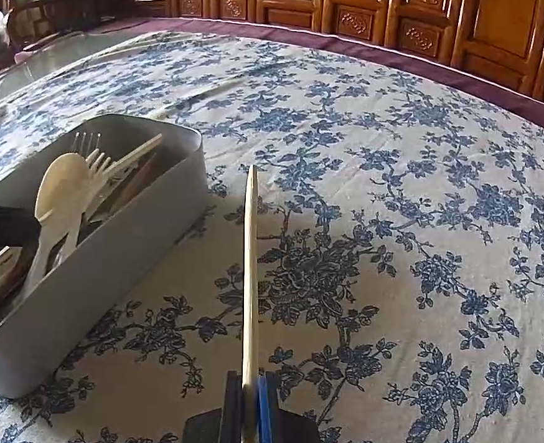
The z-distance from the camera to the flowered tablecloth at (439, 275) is 23.7 cm.
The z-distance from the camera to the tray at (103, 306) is 20.2 cm.
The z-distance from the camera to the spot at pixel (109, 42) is 73.8 cm.
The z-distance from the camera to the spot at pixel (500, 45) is 90.9 cm.
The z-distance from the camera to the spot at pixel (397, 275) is 23.6 cm.
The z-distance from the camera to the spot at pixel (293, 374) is 18.3 cm.
